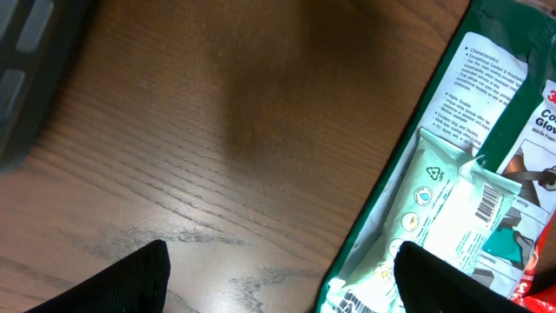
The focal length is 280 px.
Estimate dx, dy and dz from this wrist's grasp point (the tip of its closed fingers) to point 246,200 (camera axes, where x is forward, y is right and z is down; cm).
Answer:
(10.8, -2.4, -0.2)

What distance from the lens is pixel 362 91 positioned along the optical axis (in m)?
0.203

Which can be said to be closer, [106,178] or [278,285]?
[106,178]

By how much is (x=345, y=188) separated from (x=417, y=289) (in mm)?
130

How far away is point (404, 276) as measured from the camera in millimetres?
89

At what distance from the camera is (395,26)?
0.200 metres

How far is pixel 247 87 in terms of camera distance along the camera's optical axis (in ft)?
0.636

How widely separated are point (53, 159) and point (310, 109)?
17.7 cm

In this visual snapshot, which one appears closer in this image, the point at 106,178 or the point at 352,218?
the point at 106,178

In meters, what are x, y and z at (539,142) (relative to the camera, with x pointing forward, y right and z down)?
(0.203, 0.188, -0.010)

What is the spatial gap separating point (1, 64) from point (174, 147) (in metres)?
0.092

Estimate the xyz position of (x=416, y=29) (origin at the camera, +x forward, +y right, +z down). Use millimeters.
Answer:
(202, 98, -91)

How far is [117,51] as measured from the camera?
18.2cm

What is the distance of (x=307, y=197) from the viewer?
20.8cm

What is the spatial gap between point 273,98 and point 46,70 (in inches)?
5.16

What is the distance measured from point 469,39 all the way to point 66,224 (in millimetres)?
310

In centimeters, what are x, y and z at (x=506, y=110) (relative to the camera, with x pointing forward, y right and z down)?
(20.0, 16.2, -3.3)

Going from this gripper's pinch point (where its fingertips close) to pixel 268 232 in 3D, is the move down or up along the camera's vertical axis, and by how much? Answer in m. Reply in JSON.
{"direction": "down", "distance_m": 0.022}

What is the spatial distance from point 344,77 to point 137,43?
0.463ft

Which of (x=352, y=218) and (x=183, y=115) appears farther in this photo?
(x=352, y=218)

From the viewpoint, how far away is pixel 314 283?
21.7cm

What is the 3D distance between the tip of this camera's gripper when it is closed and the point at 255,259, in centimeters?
12.3

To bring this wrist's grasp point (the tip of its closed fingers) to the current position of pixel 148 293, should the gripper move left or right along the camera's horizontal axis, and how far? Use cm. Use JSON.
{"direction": "left", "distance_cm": 3.9}

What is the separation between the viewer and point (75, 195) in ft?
0.623

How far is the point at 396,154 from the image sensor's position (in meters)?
0.207
